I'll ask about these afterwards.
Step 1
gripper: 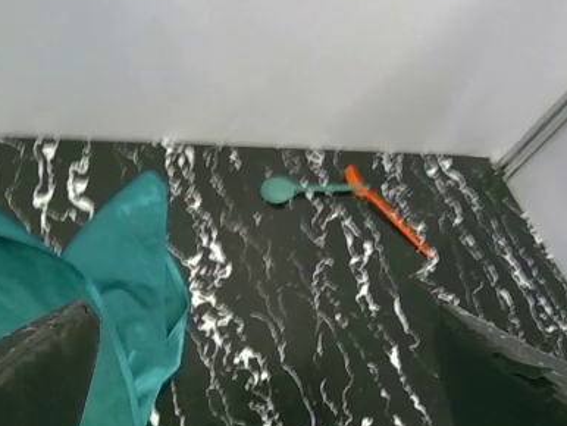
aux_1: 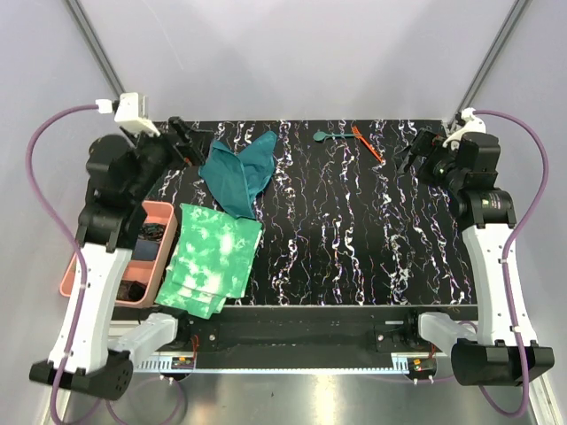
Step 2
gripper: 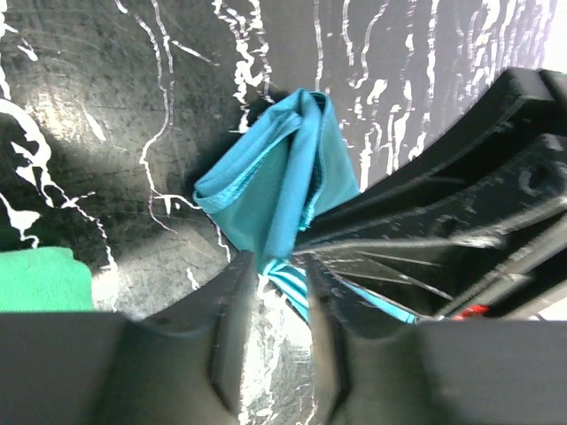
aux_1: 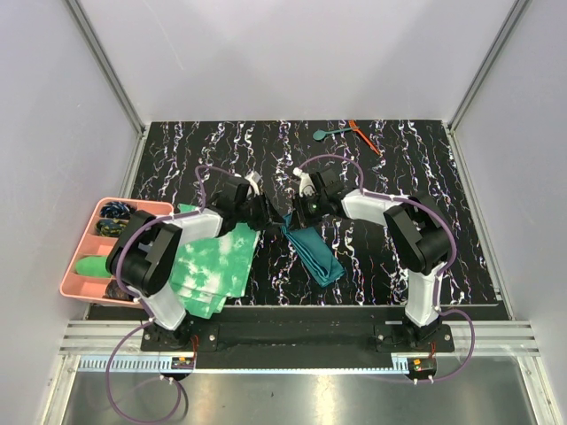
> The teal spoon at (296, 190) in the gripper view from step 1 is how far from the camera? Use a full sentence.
The distance between the lens and the teal spoon at (296, 190) in the gripper view from step 1 is 799 mm.
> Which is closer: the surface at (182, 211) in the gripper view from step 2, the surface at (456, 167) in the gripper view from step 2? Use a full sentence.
Measured from the camera, the closer of the surface at (182, 211) in the gripper view from step 2 and the surface at (456, 167) in the gripper view from step 2 is the surface at (456, 167) in the gripper view from step 2.
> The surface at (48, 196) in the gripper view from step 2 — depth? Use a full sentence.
From where the picture was taken, the surface at (48, 196) in the gripper view from step 2 is about 119 mm away.
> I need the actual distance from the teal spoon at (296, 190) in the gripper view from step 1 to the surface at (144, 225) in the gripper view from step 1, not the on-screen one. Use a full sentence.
Between the teal spoon at (296, 190) in the gripper view from step 1 and the surface at (144, 225) in the gripper view from step 1, the distance is 228 mm.
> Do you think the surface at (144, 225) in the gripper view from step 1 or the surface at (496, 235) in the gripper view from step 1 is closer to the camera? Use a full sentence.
For the surface at (144, 225) in the gripper view from step 1 versus the surface at (496, 235) in the gripper view from step 1, closer to the camera is the surface at (144, 225) in the gripper view from step 1.
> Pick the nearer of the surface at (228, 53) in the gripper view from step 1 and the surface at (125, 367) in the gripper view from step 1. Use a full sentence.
Measured from the camera, the closer of the surface at (228, 53) in the gripper view from step 1 and the surface at (125, 367) in the gripper view from step 1 is the surface at (125, 367) in the gripper view from step 1.
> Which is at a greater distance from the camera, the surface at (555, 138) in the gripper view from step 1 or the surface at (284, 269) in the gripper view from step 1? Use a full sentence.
Of the surface at (555, 138) in the gripper view from step 1 and the surface at (284, 269) in the gripper view from step 1, the more distant from the viewpoint is the surface at (555, 138) in the gripper view from step 1.
